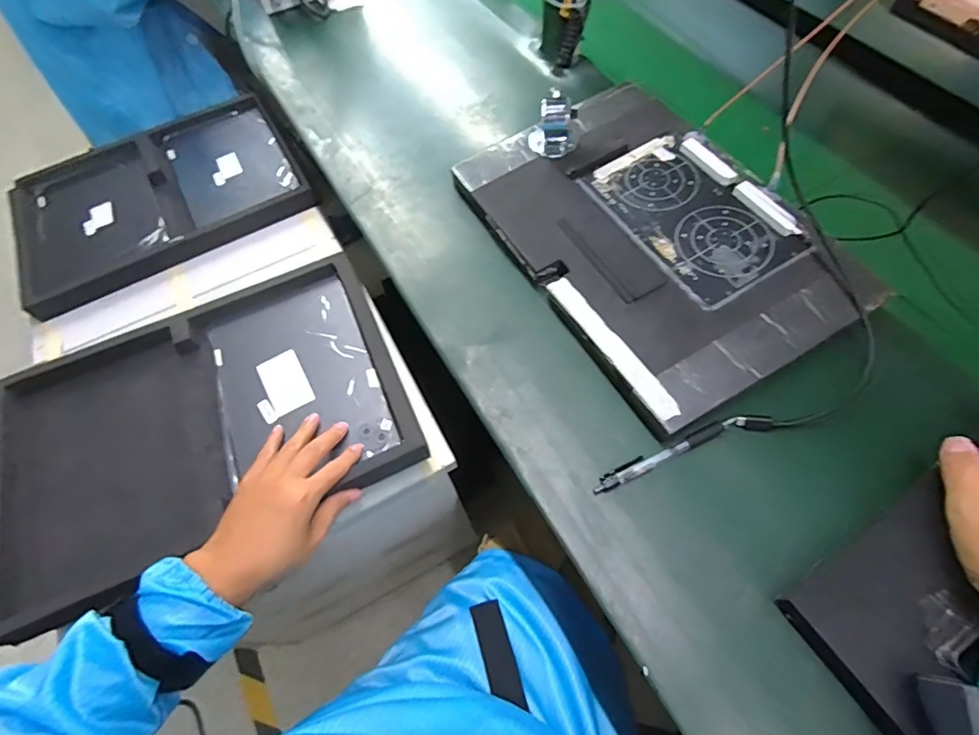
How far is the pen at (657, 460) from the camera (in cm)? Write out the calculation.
Edge pixels: (593, 490), (726, 423)
True size across the view ≈ 13.0 cm
Size in pixels = sqrt((726 - 593)^2 + (490 - 423)^2) = 149 px
Focal length ≈ 490 px
Depth = focal length * true size / size in pixels = 490 * 13.0 / 149 = 42.8 cm
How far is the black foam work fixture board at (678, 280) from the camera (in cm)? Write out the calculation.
Edge pixels: (531, 127), (744, 391)
True size across the view ≈ 35.3 cm
Size in pixels = sqrt((744 - 531)^2 + (391 - 127)^2) = 339 px
Depth = focal length * true size / size in pixels = 490 * 35.3 / 339 = 51.0 cm
